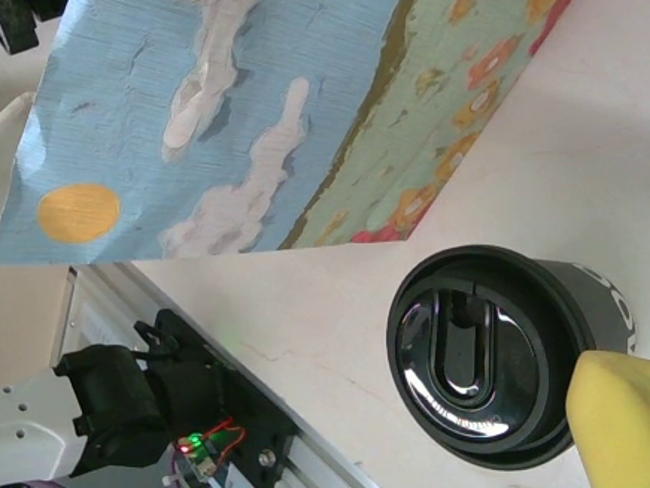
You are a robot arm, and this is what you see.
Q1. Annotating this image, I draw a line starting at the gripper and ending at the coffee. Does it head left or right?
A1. right

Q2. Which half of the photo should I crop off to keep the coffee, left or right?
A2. left

